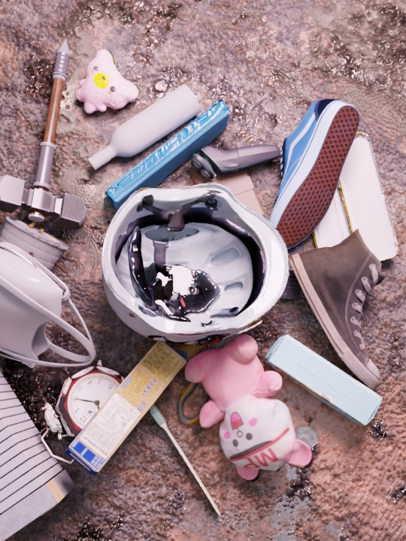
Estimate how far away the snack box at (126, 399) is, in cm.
99.4
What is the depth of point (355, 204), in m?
1.082
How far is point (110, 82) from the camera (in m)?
1.094
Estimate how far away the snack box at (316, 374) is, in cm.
104.1
